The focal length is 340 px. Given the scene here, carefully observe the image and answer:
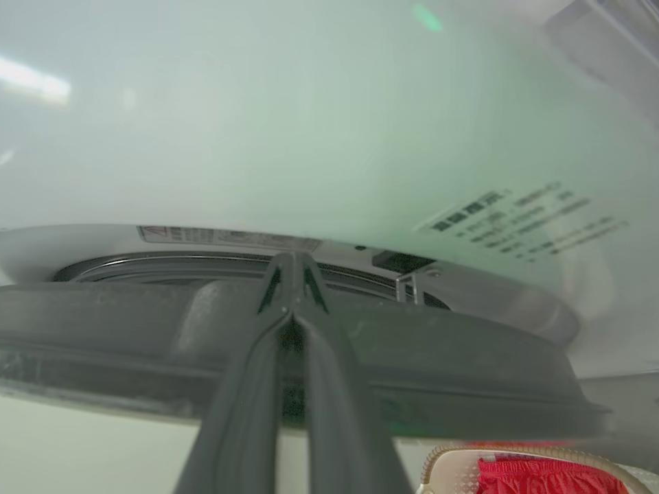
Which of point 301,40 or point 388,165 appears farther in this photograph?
point 388,165

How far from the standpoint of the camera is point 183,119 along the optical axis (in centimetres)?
7.6

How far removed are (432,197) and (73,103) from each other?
0.097 meters

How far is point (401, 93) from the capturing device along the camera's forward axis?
76 millimetres

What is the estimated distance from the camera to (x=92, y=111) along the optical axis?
0.238 ft

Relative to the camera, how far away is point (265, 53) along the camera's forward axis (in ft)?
0.209

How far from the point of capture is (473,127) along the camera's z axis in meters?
0.087

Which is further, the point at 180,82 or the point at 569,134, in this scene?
the point at 569,134

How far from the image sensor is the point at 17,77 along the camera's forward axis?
6.3cm

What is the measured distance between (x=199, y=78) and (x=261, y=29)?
0.056 ft

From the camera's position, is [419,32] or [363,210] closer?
[419,32]

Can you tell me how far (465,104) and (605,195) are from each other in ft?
0.206

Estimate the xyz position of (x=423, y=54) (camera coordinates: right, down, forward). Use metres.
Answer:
(0.018, -0.038, 0.070)

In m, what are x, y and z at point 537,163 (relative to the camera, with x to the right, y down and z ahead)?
(0.056, -0.023, 0.099)

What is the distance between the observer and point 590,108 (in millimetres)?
87

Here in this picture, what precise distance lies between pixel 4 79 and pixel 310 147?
0.230 feet

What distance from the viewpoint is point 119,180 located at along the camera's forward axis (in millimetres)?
92

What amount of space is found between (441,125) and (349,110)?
2.4 centimetres

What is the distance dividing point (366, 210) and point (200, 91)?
0.059 m

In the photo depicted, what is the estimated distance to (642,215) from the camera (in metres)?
0.119

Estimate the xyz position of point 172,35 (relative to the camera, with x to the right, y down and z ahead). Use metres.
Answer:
(-0.029, -0.039, 0.058)
